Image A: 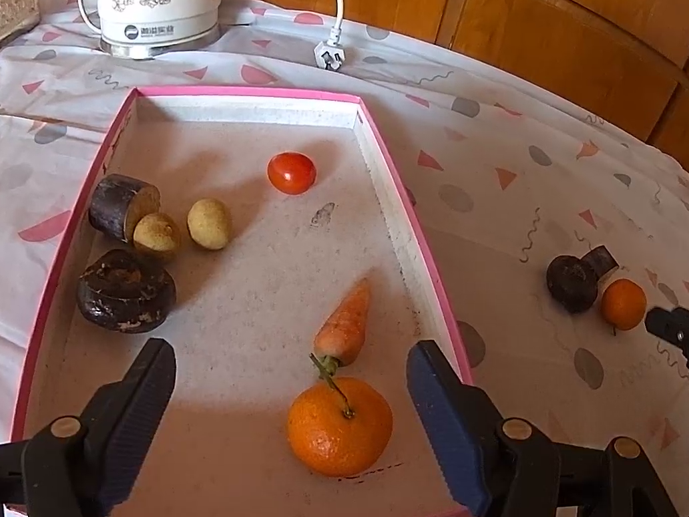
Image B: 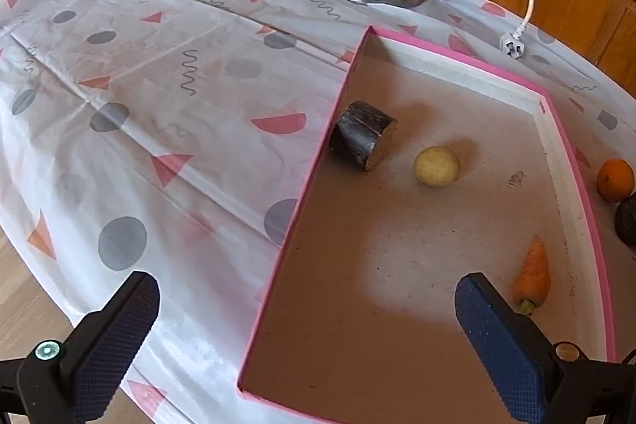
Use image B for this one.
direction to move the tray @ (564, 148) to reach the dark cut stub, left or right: left
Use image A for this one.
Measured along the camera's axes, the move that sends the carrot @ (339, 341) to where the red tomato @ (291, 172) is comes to 21 mm left, 87 mm up and 77 mm forward.
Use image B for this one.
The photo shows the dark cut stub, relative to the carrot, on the left.
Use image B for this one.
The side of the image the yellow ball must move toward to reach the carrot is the right.
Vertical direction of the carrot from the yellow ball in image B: down
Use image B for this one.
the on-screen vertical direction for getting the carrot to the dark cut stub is up
